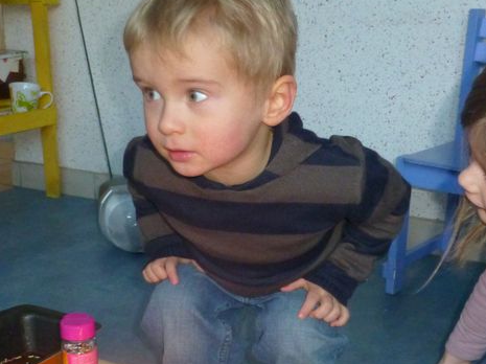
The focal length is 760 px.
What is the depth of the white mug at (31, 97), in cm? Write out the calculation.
Endpoints: (10, 97), (54, 97)
Actual size ≈ 13.6 cm
Size in the image = 54 - 10 = 44 px
Depth = focal length × actual size / size in the image = 760 × 13.6 / 44 = 234.9 cm
